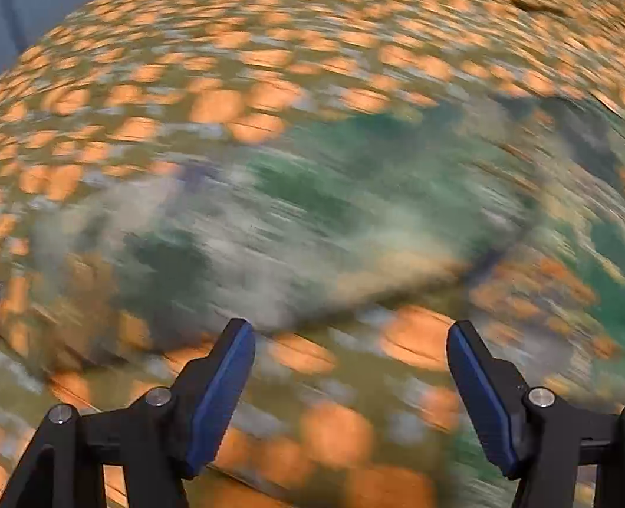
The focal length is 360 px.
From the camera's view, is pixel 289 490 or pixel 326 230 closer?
pixel 289 490

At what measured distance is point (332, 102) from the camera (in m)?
0.361

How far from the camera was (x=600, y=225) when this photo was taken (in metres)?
0.258

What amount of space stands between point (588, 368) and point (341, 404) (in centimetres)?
17.7

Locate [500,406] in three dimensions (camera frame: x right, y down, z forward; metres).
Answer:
(0.042, 0.036, 0.070)

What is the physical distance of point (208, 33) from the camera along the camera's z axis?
46.0 cm

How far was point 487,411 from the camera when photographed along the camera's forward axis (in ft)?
0.245

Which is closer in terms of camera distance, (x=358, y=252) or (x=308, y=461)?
(x=308, y=461)

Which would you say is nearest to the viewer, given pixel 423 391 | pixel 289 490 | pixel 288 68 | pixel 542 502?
pixel 542 502

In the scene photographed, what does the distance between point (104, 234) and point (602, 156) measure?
1.642 ft

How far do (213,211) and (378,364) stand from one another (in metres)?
0.151

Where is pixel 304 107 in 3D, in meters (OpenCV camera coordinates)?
(-0.011, -0.154, 0.359)

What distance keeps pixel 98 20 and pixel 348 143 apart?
679 mm

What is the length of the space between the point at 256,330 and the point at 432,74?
14.47 inches

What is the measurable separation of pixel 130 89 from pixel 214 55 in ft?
0.402

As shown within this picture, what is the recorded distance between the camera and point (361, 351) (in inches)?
9.00

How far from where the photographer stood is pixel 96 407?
20.4 centimetres

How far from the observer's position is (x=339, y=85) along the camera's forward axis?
0.377m

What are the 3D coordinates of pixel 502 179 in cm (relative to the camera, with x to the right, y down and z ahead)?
(15.7, -6.0, 26.4)

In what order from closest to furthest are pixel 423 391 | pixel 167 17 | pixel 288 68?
pixel 423 391 < pixel 288 68 < pixel 167 17

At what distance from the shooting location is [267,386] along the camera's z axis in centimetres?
21.7

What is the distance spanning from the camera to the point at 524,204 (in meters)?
0.256

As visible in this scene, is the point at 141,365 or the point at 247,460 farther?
the point at 141,365
